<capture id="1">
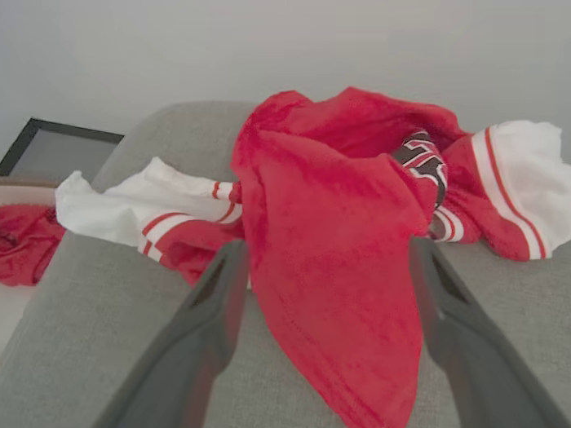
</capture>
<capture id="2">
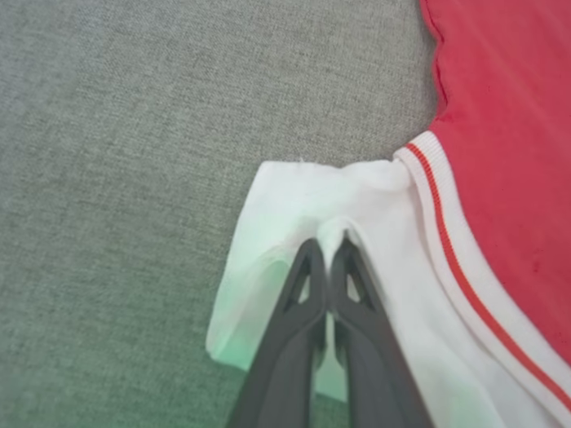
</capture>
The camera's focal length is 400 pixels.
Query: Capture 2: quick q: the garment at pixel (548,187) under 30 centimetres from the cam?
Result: yes
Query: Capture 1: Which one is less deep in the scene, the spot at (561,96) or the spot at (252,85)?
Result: the spot at (561,96)
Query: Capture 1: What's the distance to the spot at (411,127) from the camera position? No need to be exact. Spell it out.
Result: twenty-nine centimetres
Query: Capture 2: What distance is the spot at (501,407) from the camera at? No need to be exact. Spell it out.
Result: eleven centimetres
